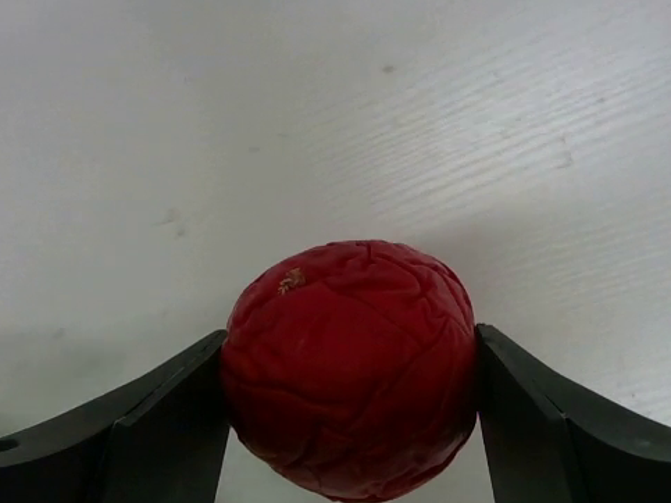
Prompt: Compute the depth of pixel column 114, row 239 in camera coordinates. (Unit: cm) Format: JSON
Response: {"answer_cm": 23}

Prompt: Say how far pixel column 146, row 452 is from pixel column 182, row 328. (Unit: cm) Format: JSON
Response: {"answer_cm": 14}

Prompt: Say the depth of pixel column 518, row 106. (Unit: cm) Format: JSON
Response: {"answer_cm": 19}

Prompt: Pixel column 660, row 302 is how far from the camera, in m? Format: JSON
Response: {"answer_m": 0.18}

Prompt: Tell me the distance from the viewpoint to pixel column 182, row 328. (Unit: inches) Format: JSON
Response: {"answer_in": 9}

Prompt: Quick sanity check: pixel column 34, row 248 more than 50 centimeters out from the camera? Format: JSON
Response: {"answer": false}

